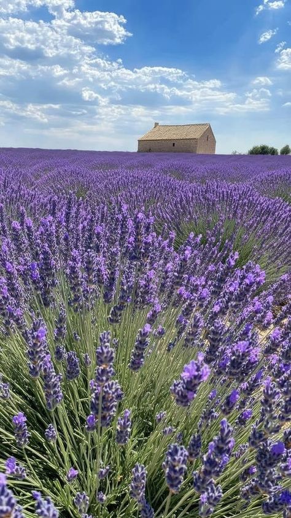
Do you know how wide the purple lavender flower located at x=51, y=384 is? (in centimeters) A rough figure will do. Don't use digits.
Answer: two centimetres
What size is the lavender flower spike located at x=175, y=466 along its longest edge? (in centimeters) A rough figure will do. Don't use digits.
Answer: five centimetres
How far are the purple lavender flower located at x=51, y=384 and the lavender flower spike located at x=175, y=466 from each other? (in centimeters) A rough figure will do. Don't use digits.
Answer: fifteen centimetres
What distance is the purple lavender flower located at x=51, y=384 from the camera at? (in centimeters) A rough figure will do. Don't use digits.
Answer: forty-six centimetres
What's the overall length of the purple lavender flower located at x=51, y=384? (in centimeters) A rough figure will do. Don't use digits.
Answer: six centimetres
